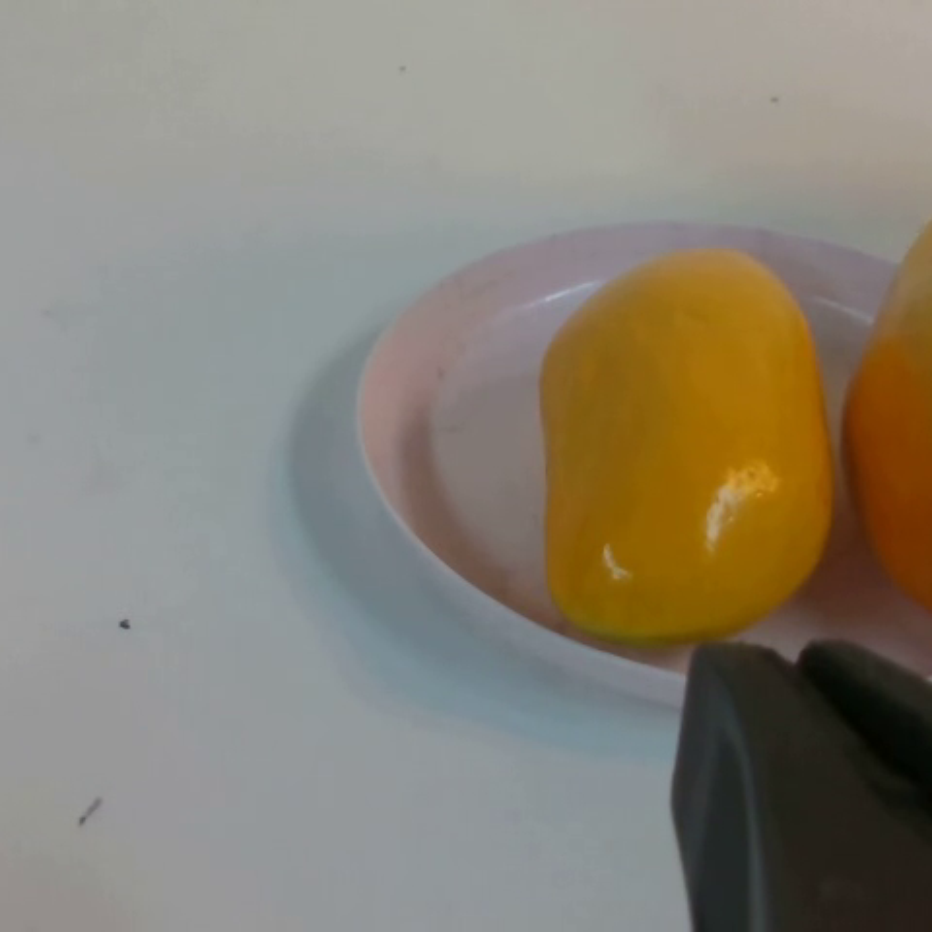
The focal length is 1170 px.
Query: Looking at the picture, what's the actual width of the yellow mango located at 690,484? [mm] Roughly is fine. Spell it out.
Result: Sixty-one millimetres
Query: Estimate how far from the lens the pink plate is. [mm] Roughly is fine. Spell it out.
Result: Three hundred forty-nine millimetres
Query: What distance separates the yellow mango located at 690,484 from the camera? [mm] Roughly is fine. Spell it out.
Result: Two hundred forty-two millimetres
